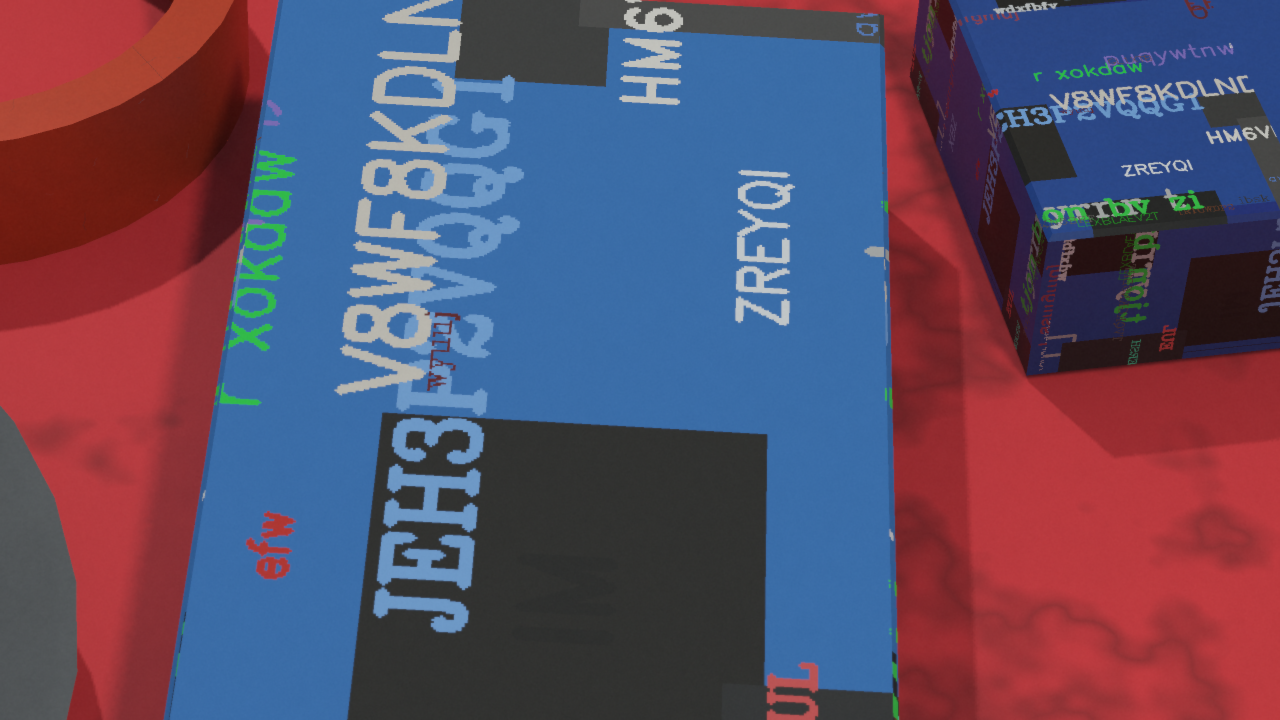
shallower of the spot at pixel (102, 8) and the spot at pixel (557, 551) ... The spot at pixel (557, 551)
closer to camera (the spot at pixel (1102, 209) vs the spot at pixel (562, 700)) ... The spot at pixel (562, 700)
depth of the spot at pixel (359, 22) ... 0.571 meters
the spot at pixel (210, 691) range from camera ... 0.475 meters
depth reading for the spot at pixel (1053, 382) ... 0.573 meters
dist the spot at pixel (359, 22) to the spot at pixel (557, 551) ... 0.110 meters
